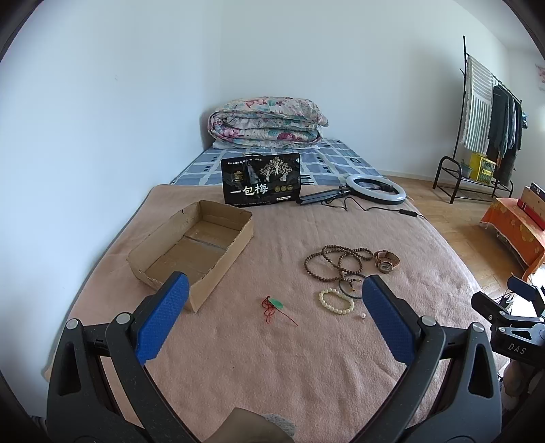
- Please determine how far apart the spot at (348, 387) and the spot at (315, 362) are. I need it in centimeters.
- 6.7 centimeters
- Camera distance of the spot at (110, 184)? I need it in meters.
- 0.453 meters
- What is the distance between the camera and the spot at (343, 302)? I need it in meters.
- 0.345 meters
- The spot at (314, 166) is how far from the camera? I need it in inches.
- 39.9 inches
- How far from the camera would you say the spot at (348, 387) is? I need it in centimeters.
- 20.8 centimeters
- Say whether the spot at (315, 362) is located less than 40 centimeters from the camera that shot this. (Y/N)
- Y
